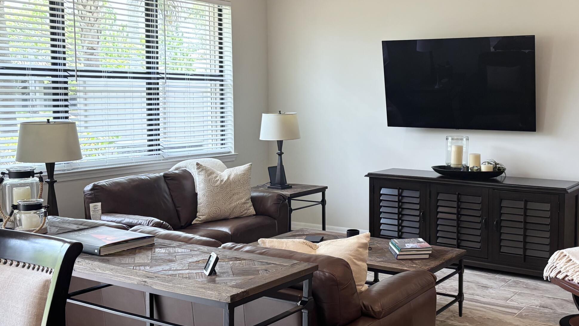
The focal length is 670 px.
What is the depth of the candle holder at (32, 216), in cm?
310.1
